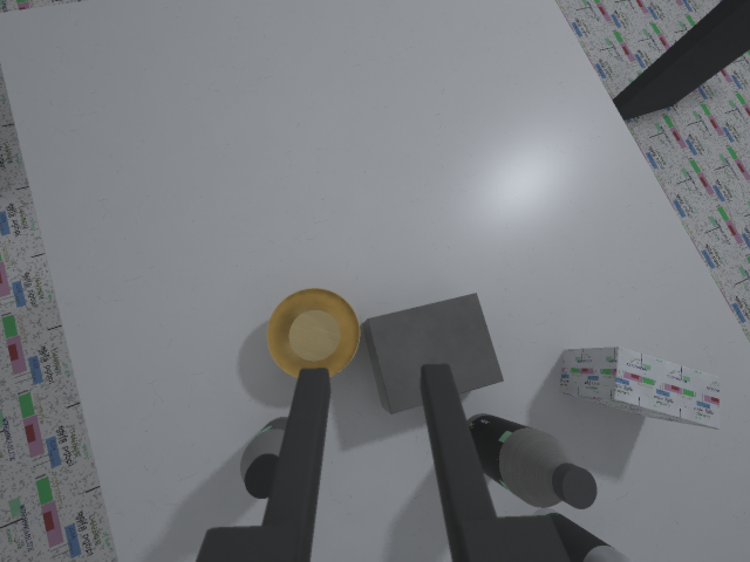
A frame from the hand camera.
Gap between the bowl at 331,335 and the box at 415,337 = 8 millimeters
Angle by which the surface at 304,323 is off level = 0°
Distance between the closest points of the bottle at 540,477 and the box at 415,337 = 40 millimeters
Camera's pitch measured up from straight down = 15°
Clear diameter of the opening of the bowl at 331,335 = 103 millimeters
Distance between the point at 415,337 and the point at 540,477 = 170 millimeters
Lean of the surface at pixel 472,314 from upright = 90°
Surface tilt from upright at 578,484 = 90°
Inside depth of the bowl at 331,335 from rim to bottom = 33 millimeters
